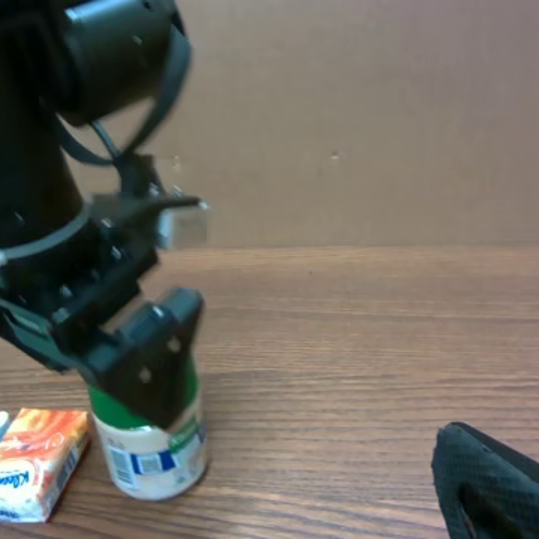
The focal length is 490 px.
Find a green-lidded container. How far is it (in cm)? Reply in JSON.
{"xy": [154, 457], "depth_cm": 27.8}
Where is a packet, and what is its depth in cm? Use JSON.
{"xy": [18, 484], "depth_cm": 29.0}
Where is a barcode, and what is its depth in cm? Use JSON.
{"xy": [119, 457], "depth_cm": 28.3}
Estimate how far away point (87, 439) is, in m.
0.34
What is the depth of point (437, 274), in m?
0.52
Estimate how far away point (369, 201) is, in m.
0.59
